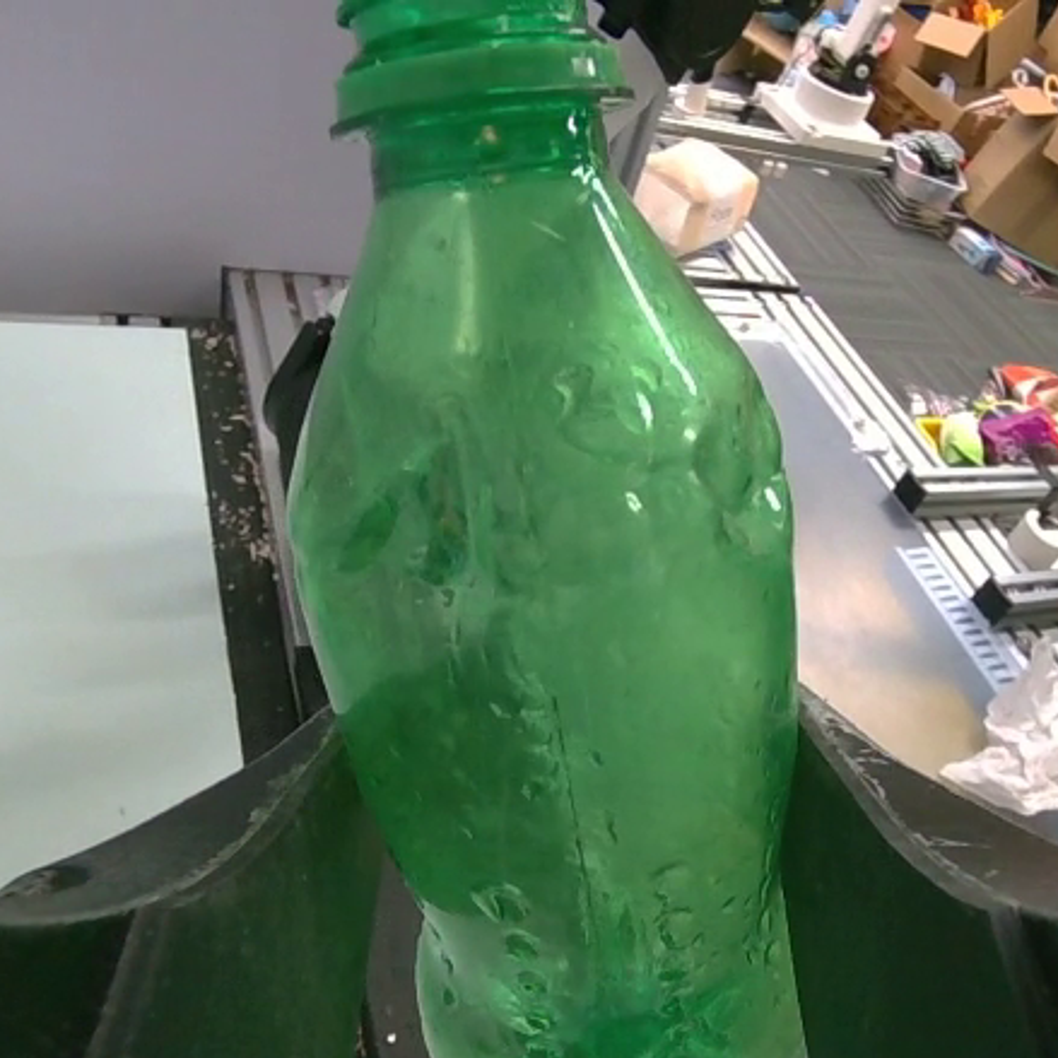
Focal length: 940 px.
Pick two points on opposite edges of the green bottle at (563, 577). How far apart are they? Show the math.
True size: about 5.8 cm
Endpoints: (300, 581), (792, 575)
Apparent size = sqrt((792 - 300)^2 + (581 - 575)^2) = 492 px
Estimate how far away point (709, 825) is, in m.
0.113
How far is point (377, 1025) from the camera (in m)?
0.406
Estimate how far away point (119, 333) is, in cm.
66.3
